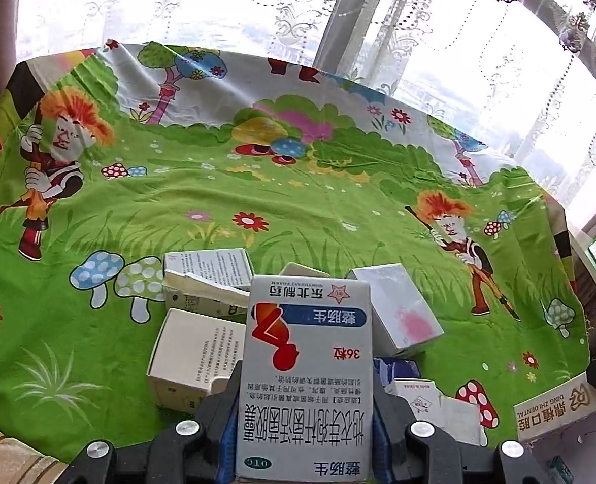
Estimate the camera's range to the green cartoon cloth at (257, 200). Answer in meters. About 0.381 m.
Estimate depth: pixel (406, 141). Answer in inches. About 22.6 in.
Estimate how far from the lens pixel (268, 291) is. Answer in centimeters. About 10.1 cm.
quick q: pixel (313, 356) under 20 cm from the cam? Yep.
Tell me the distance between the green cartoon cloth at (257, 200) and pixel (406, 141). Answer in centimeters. About 35.9 cm.
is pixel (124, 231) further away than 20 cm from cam Yep.
